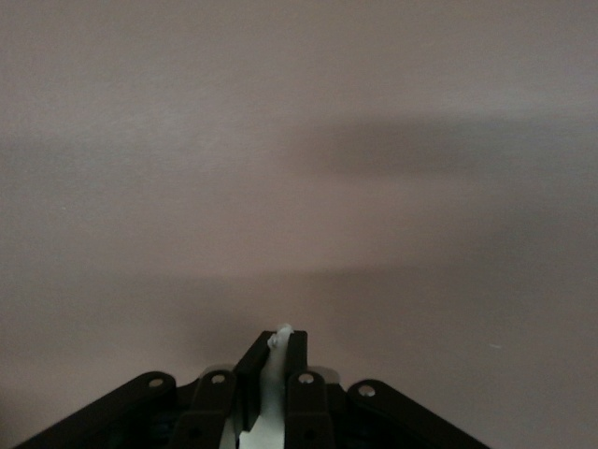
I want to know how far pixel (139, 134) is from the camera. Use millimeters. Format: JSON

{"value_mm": 213}

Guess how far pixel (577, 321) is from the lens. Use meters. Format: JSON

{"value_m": 0.231}

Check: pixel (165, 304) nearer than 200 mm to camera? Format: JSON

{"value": false}

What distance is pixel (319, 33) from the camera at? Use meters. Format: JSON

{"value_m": 0.198}

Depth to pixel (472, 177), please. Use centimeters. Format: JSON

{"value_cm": 21.3}

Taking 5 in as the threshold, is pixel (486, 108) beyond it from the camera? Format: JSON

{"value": true}

